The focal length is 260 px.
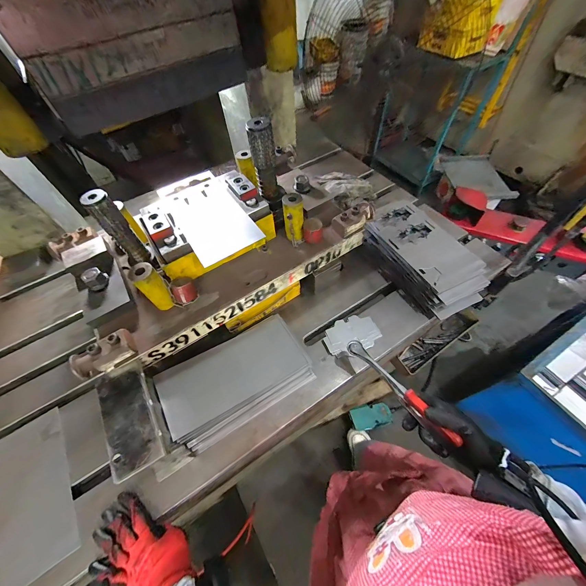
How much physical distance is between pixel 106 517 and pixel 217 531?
974 mm

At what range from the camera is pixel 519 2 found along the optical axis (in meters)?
1.703

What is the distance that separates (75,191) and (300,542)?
2.162 meters

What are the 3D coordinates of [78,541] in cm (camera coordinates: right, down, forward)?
(-35.3, 40.9, 43.3)

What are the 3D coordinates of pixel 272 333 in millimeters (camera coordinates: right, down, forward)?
(-42, 86, 552)

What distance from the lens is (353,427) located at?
1.173 metres

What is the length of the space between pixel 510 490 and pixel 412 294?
38.3 centimetres

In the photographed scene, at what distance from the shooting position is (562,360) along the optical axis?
3.693 feet

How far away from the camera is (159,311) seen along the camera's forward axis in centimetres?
50.1

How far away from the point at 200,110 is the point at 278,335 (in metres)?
1.985

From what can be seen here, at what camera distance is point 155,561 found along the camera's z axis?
0.381 meters

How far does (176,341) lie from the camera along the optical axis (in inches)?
19.08

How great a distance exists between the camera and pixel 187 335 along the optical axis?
49.1 centimetres

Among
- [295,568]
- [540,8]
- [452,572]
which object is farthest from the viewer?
[540,8]

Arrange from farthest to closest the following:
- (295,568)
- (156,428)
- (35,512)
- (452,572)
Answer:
(295,568), (35,512), (156,428), (452,572)

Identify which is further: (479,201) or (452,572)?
(479,201)

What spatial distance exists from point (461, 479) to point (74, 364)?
2.240 feet

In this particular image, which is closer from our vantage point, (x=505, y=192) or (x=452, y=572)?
(x=452, y=572)

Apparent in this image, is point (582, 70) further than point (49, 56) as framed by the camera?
Yes

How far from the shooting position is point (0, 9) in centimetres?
21.7

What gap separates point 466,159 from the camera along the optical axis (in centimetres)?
200.7

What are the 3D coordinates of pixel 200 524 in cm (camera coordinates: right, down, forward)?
(-40.2, 100.5, 114.0)

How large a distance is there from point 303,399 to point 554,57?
278.3 cm
